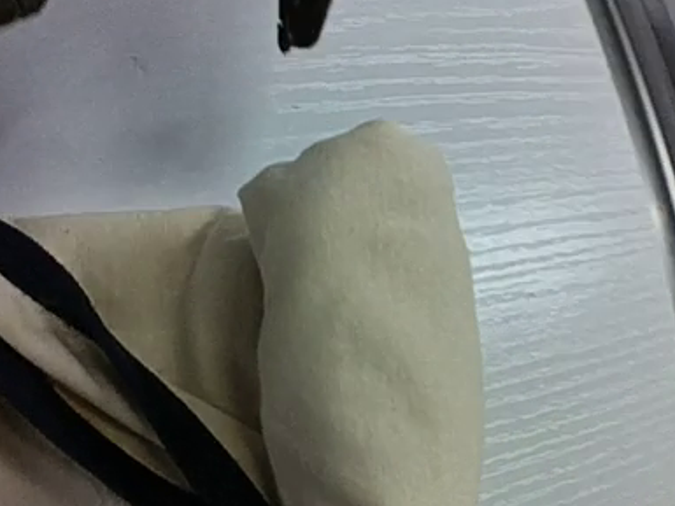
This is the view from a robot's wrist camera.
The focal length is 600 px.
[request] Camera distance of the point at <490, 55> (centimetres)? Round it. Just the number.
[reply] 13
[request] Can you tell how far the point at <155, 42> is from the camera (centimetres)? Round it. Just the number.
[reply] 11
[request] Is it the case that the point at <305, 221> is closer to the camera than the point at <549, 272>? Answer yes or no.
[reply] Yes
[request] Checking: how far is the point at <274, 415> from my camera right now (centimetres)? Round it. Just the number.
[reply] 8
[request] Along the viewing direction, how far away is the point at <309, 415> (centimetres)? Round it. Just the number.
[reply] 7
